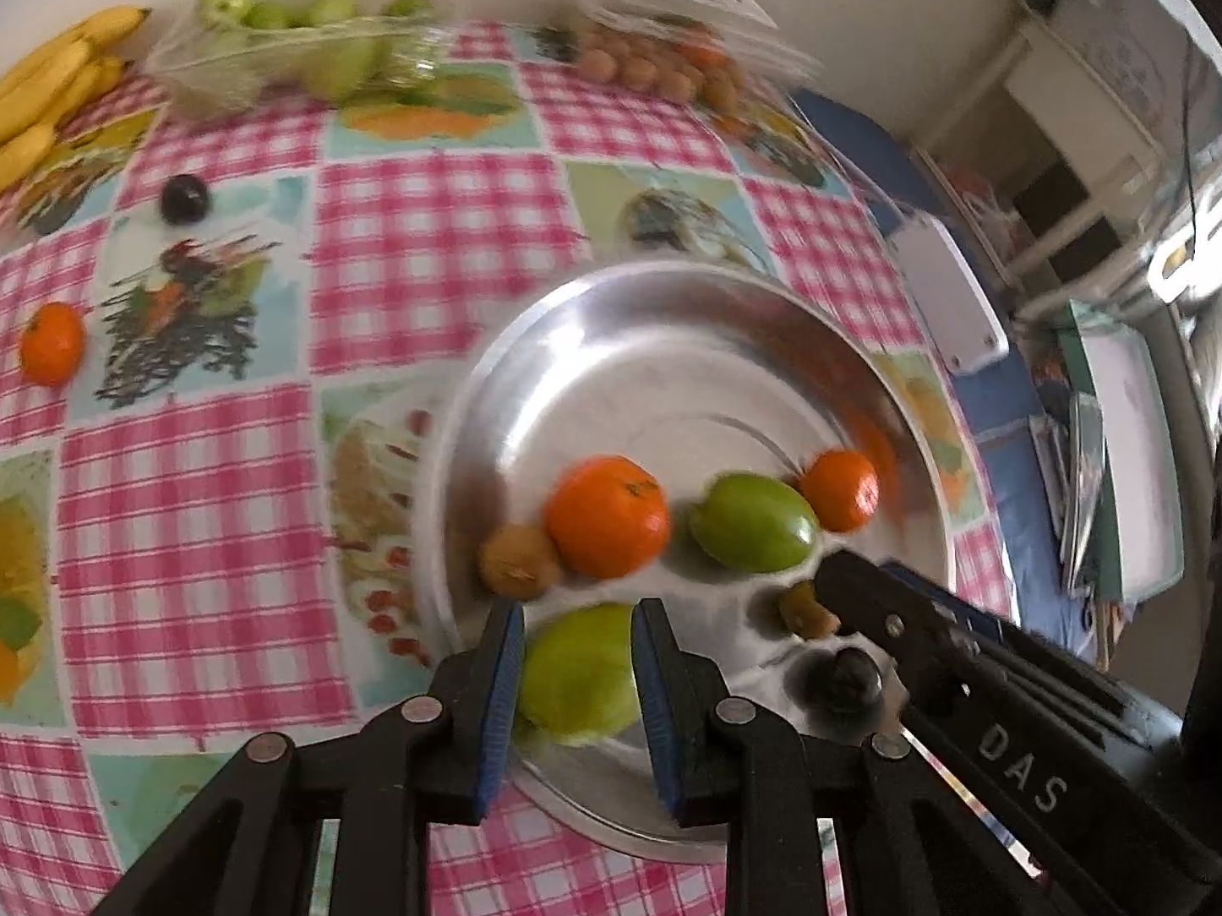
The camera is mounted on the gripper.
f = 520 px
1. Give your best guess for how wide the brown fruit at (518,560) is. Use mm. A rough figure will do.
About 25 mm
2. Measure the steel bowl at (696,370) to the brown fruit at (518,560), straight line. Use mm. A rough figure will do.
About 120 mm
3. What's the tangerine at (607,519)'s width (mm)? A rough figure will do.
About 38 mm
4. Order the green fruit at (753,522) and the steel bowl by distance to the camera: which is closest?
The green fruit
